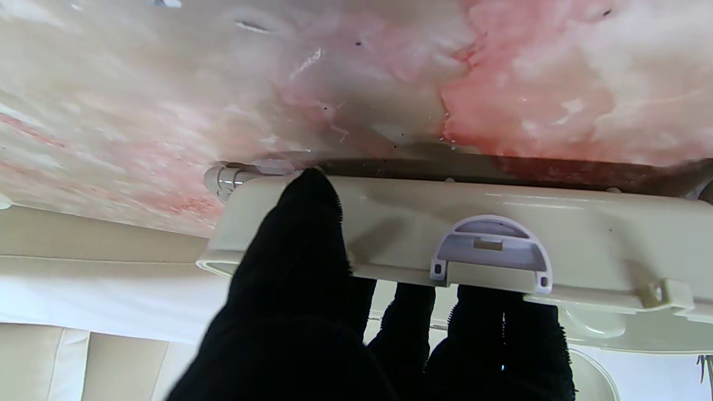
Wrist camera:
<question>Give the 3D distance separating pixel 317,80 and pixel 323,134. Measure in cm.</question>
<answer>I'd say 4cm.</answer>
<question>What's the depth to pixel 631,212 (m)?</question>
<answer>It's about 0.11m away.</answer>
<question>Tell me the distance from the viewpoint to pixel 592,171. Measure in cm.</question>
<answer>Somewhere near 15cm.</answer>
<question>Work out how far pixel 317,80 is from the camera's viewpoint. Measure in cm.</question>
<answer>It's roughly 13cm from the lens.</answer>
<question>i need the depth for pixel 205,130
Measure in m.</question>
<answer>Depth: 0.18m.</answer>
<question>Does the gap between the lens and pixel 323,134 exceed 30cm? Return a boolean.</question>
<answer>false</answer>
